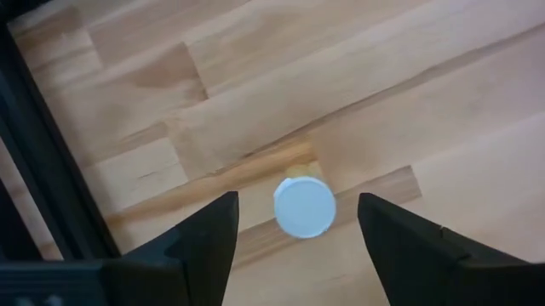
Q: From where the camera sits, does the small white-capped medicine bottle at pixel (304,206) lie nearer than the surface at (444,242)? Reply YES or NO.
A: NO.
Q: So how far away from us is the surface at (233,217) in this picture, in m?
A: 0.094 metres.
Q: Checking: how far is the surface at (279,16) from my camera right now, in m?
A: 0.166 metres.
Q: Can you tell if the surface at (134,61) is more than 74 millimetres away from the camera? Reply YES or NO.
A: YES.
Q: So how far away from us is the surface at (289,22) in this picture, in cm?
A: 16.6 centimetres.
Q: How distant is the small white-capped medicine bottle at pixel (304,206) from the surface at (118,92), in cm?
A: 14.0 centimetres.
